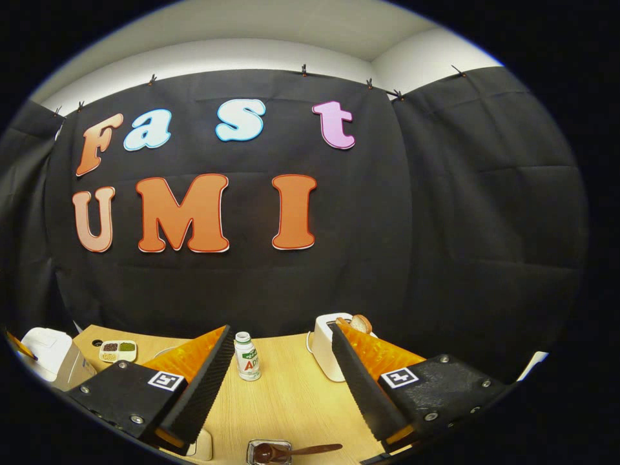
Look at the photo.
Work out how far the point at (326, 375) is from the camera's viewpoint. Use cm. Approximately 41.4 cm.
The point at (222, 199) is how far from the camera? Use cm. Roughly 60.9 cm.
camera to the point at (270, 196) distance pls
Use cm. Maybe 65.9 cm.
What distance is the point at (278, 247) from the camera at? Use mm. Estimated at 668 mm.
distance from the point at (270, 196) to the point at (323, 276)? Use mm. Around 368 mm, point to point.
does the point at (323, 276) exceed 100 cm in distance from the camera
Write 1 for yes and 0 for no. 0
